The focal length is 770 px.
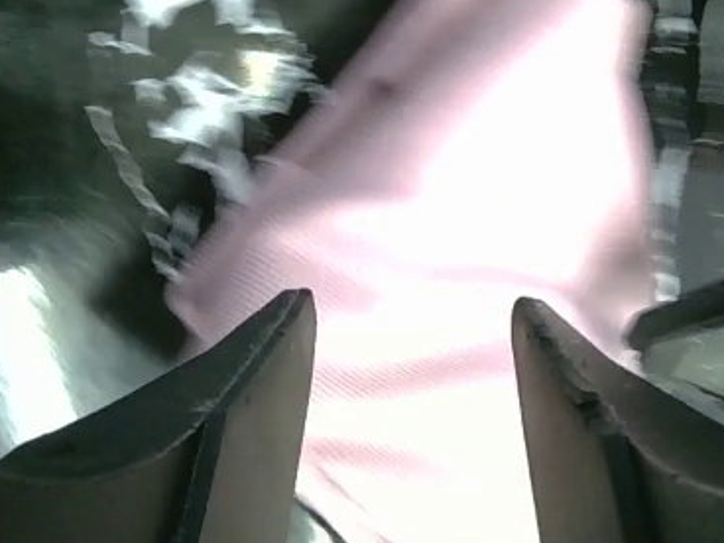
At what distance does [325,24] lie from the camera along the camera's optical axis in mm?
208

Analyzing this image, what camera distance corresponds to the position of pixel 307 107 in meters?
0.21

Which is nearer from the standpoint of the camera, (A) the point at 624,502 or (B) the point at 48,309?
(A) the point at 624,502

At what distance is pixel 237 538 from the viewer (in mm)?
99

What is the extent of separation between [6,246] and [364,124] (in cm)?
8.9

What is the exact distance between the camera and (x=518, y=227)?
222 mm

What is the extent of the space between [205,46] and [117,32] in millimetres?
22

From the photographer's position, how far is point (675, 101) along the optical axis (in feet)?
1.07

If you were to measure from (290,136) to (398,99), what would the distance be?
0.108 feet

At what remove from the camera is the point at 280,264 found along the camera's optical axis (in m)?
0.19

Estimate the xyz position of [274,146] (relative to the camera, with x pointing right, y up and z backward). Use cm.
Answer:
(-2.4, 3.4, -21.0)

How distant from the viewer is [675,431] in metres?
0.08

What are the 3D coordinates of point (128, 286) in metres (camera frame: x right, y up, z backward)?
(-0.058, -0.003, -0.197)

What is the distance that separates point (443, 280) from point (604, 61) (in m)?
0.08

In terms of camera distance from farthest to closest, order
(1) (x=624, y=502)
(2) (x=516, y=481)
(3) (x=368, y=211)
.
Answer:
(2) (x=516, y=481), (3) (x=368, y=211), (1) (x=624, y=502)

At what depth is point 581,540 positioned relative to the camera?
0.297 feet

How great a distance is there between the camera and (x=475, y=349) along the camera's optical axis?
0.699 feet

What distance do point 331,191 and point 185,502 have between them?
12.0 cm

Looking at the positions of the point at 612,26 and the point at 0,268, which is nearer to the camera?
the point at 0,268

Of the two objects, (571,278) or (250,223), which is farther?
(571,278)

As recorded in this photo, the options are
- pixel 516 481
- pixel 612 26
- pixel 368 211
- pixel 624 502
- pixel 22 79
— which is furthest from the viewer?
pixel 516 481

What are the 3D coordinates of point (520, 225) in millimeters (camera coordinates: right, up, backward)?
(46, 14, -221)

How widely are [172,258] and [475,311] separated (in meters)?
0.08
